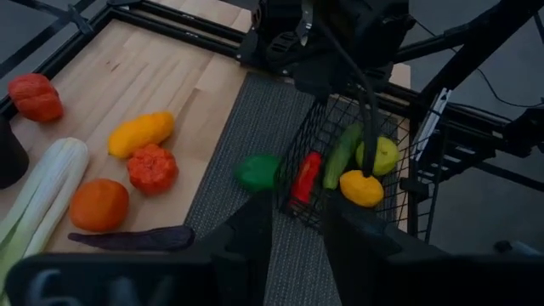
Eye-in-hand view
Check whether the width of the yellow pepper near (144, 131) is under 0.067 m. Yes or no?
yes
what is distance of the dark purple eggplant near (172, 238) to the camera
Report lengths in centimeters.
The camera is 39.0 cm from the dark purple eggplant near (172, 238).
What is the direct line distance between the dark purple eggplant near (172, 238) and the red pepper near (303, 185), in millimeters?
Around 221 mm, point to point.
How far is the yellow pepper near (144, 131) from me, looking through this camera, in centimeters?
Maybe 45.1 cm.
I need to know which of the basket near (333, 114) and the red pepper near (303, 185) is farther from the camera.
The basket is farther.
